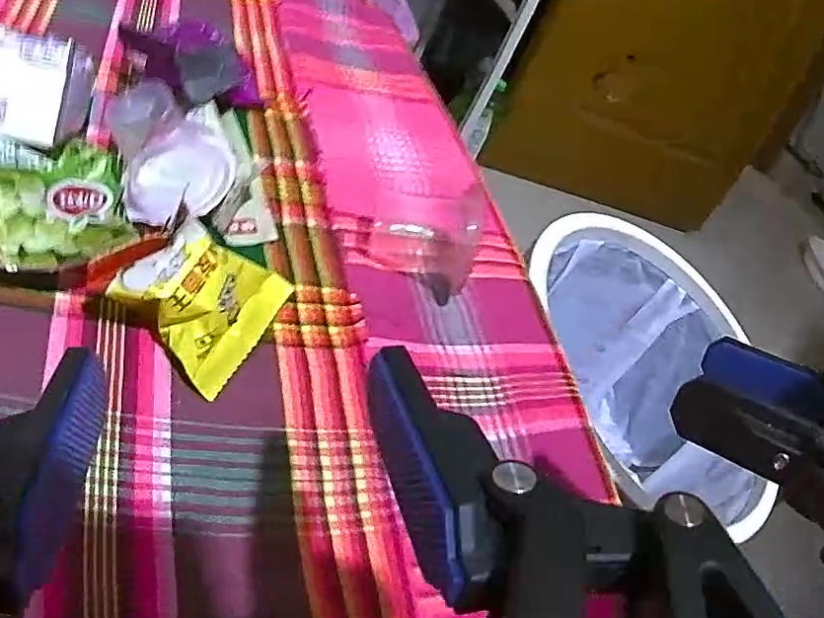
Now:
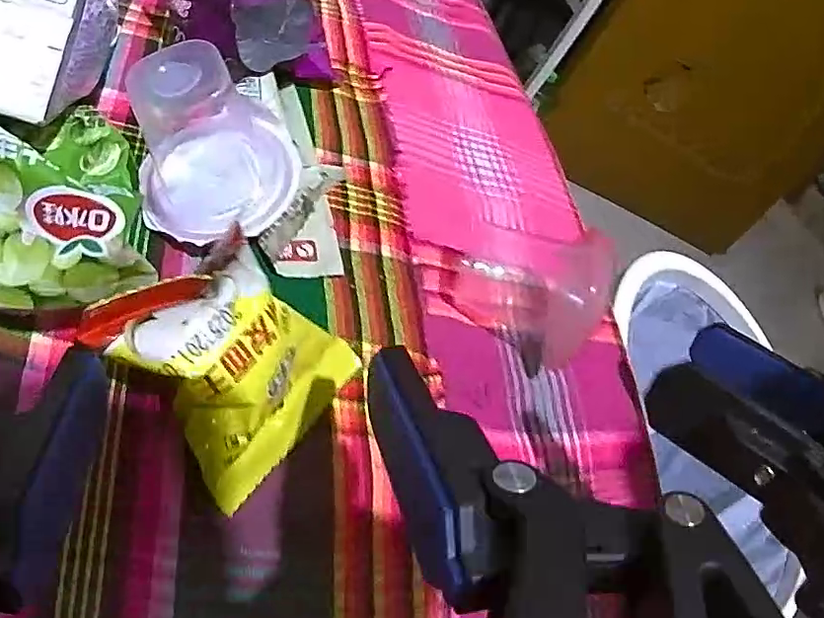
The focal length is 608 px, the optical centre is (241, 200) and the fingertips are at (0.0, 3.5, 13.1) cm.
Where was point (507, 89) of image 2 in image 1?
[418, 94]
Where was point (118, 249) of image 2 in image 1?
[110, 216]
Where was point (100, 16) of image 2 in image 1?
[82, 73]
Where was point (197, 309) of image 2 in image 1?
[162, 254]
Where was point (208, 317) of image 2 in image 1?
[169, 257]
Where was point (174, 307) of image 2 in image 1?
[147, 256]
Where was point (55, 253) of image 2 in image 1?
[70, 225]
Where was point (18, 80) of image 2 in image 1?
[33, 119]
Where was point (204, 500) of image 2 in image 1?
[187, 387]
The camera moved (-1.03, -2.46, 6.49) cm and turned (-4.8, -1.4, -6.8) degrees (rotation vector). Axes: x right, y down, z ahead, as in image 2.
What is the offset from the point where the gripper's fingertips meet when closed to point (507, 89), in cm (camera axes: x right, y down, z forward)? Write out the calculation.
Same point in image 1: (418, 94)
Lens distortion: too large to triangulate
Estimated depth: about 29.3 cm
Right of the camera: about 14.0 cm
Down from the camera: about -5.8 cm
From the fingertips = (right, down, depth) - fingertips = (14.0, -5.8, 29.3) - (0.0, 3.5, 13.1) = (14.0, -9.3, 16.2) cm
Would the fingertips close on that exact spot? no
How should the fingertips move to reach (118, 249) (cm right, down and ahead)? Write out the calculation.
Same point in image 1: (110, 216)
Lens distortion: small
Without the rotation = (110, 216) rotated by (4.8, 1.4, 6.8) degrees = (127, 150)
Disparity in y = 150 - 249 = -99 px
Pixels from centre = 150 - 200 = -50 px
Depth = (focal length * move down - pixels from centre * move ahead) / disparity = (608 * (-2.46) - (-50) * 6.49) / (-99) = (-1495.68 - (-324.5)) / (-99) = -1171.18 / (-99) = 11.8 cm
Right of the camera = (x - centre x) * depth / focal length = (118 - 241) * 11.8 / 608 = -2.4 cm
Down from the camera = (y - centre y) * depth / focal length = (249 - 200) * 11.8 / 608 = 1.0 cm
From the fingertips = (right, down, depth) - fingertips = (-2.4, 1.0, 11.8) - (0.0, 3.5, 13.1) = (-2.4, -2.5, -1.3) cm
Would the fingertips close on that exact spot? no
